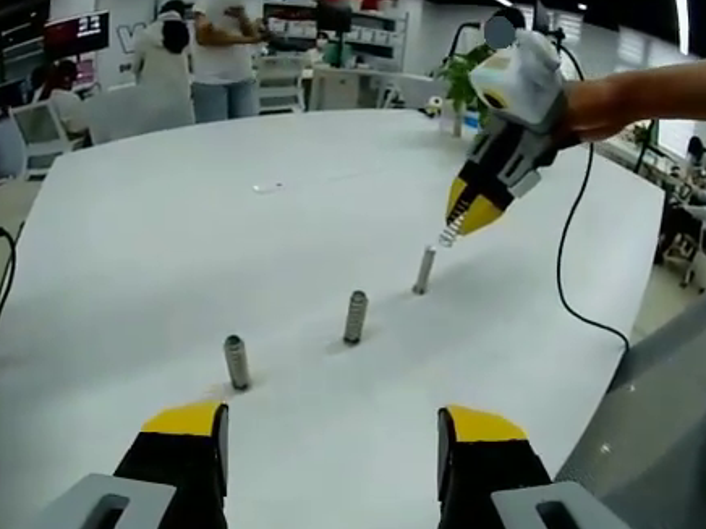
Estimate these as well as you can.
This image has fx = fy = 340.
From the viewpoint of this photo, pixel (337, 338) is 32.0 centimeters away.
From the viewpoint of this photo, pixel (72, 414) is 19.7 centimeters away.
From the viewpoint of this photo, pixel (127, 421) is 21.1 centimeters away.
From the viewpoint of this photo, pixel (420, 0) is 534.5 centimeters away.
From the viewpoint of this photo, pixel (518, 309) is 37.8 centimeters away.
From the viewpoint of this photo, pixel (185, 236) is 43.3 centimeters away.
